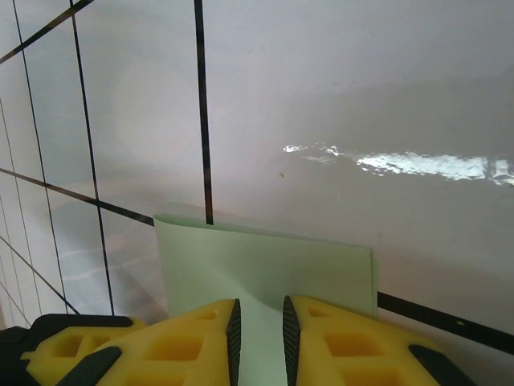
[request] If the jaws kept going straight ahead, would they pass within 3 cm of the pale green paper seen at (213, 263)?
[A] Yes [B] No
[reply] [A]
